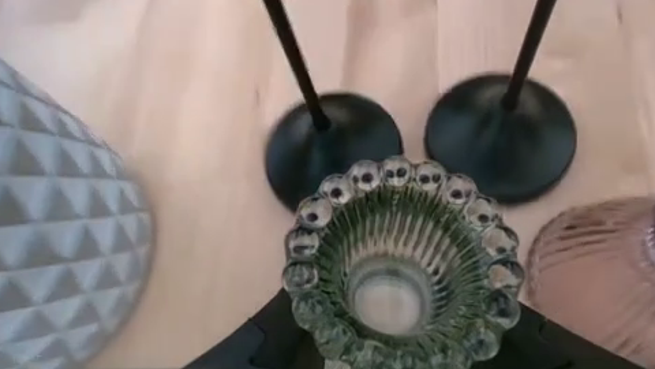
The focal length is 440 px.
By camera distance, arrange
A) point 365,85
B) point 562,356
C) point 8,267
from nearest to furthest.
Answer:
1. point 562,356
2. point 8,267
3. point 365,85

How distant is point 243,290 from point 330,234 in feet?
0.437

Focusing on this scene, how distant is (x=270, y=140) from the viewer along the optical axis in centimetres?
23.0

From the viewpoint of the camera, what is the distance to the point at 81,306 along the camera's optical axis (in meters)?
0.175

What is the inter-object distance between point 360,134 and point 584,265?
108 millimetres

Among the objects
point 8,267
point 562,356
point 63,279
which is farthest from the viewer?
point 63,279

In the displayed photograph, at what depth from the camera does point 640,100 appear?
0.206 meters

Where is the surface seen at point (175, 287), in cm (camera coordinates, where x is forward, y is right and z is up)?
(20.8, -7.2, -4.9)

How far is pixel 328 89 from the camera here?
241 millimetres

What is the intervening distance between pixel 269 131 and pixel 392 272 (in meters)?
0.160

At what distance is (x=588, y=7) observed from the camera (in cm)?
23.4

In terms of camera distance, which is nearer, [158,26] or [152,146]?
[152,146]

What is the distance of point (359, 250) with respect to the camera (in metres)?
0.088

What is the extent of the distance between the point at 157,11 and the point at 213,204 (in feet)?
0.482

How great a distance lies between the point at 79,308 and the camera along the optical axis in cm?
17.5

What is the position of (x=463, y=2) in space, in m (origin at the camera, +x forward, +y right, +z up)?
(0.251, 0.076, 0.102)

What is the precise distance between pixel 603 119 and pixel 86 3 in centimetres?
32.2

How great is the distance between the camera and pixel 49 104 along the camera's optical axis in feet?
0.580

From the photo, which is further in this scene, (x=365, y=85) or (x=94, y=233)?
(x=365, y=85)

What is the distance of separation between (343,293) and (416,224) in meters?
0.019

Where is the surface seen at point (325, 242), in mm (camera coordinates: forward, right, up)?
(79, 0, -11)

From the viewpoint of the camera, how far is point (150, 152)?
0.245 meters
